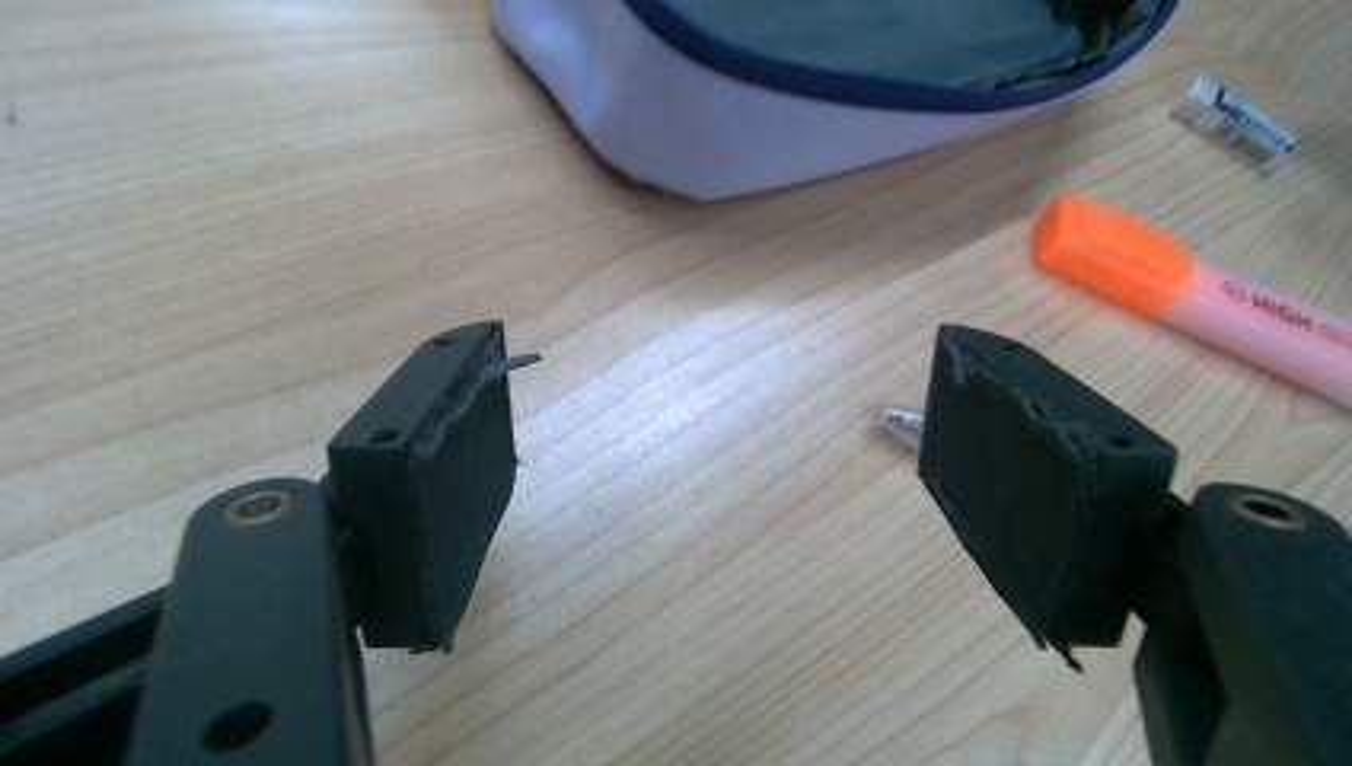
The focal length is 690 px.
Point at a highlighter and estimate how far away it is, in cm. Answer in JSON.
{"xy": [1190, 295], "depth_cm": 19.9}
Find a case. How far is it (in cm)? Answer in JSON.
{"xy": [830, 81], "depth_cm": 14.5}
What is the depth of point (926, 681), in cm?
13.6
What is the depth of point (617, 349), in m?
0.15
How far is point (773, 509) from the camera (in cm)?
14.5
